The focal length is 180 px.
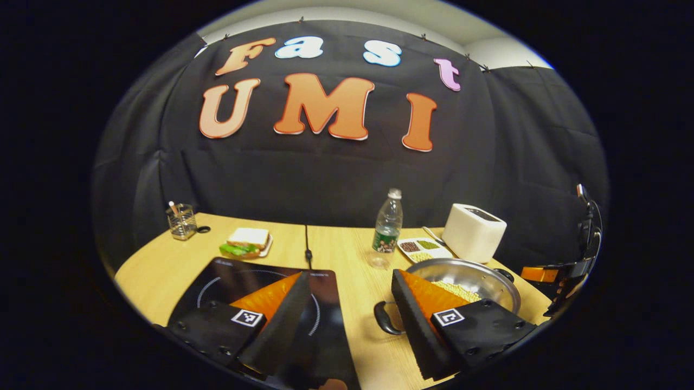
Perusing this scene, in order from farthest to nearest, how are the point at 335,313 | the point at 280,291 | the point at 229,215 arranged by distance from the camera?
1. the point at 229,215
2. the point at 335,313
3. the point at 280,291

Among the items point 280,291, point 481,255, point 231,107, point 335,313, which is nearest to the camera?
point 280,291

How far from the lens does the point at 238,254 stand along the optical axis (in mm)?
345

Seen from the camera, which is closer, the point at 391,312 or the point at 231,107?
the point at 391,312

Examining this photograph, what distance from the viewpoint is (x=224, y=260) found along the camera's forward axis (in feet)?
0.90

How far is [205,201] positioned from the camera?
632 mm

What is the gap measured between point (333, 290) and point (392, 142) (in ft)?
1.86

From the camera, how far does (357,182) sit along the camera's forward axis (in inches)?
25.43

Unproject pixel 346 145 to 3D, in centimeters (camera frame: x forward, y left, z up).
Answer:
(59.9, 0.0, 20.5)

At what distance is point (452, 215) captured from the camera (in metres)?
0.54

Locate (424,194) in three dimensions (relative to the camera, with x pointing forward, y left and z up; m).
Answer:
(0.673, -0.327, 0.009)

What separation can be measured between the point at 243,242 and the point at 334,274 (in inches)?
9.88

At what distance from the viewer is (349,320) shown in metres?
0.24

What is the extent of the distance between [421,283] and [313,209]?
600 mm

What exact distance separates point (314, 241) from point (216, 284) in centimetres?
35.2

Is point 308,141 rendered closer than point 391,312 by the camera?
No

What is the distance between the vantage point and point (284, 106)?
1.780 feet

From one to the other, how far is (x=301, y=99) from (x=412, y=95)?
431 millimetres

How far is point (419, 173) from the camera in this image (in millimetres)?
636

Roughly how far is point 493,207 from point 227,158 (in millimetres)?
1202

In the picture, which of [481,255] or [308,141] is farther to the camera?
[308,141]

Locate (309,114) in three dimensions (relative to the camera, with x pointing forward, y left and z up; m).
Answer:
(0.560, 0.133, 0.339)

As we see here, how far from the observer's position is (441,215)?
72.0 centimetres
